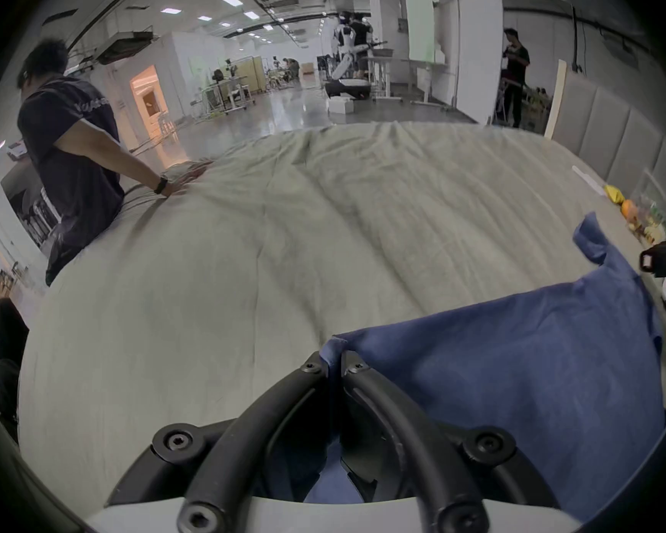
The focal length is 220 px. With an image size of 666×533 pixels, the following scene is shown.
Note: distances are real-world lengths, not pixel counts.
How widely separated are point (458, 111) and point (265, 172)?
3329 millimetres

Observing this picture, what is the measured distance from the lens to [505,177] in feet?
1.10

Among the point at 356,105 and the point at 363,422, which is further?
the point at 356,105

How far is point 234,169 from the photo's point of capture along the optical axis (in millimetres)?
436

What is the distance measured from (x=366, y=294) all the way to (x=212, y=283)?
184 mm

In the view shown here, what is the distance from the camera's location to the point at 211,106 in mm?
4158

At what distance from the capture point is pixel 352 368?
3.40 inches

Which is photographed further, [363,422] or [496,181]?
[496,181]

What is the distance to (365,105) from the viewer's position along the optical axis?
249.7cm

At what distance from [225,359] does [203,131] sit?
448.6cm

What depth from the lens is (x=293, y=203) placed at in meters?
0.32

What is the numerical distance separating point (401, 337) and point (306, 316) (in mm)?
98

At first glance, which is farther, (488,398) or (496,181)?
(496,181)

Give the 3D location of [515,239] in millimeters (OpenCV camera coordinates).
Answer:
(257, -35, 236)

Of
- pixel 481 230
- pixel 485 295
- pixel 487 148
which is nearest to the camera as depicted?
pixel 485 295

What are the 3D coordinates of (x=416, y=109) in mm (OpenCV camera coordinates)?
(1143, -2142, 2326)

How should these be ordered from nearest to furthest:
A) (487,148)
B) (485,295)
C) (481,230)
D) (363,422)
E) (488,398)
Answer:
1. (363,422)
2. (488,398)
3. (485,295)
4. (481,230)
5. (487,148)

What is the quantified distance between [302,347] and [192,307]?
147 mm

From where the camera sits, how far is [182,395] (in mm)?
160

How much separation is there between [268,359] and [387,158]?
0.40 meters

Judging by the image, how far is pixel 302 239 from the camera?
0.880 feet

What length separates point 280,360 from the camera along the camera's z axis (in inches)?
7.14

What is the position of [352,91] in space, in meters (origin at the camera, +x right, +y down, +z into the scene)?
(0.294, -2.668, 2.616)
